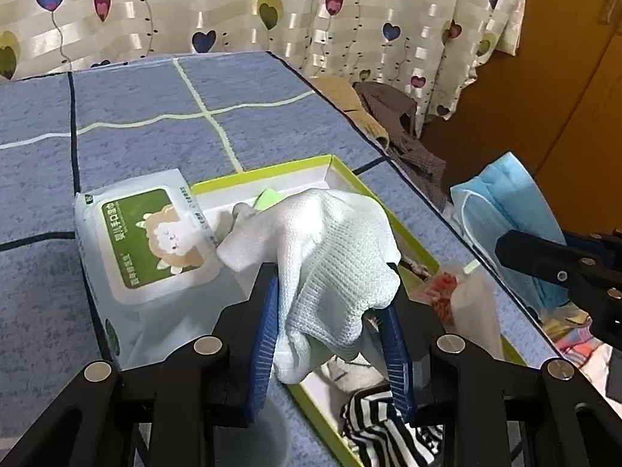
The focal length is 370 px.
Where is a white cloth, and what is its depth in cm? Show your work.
Position in the image: (331, 244)
Endpoints: (285, 199), (356, 357)
Span in the image = sqrt((356 - 285)^2 + (357 - 199)^2) = 173 px
True span ≈ 5.5 cm
Depth = focal length * true span / span in the image = 370 * 5.5 / 173 = 11.8 cm
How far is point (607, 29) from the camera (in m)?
0.650
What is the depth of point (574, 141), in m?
0.798
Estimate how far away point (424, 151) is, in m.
0.904
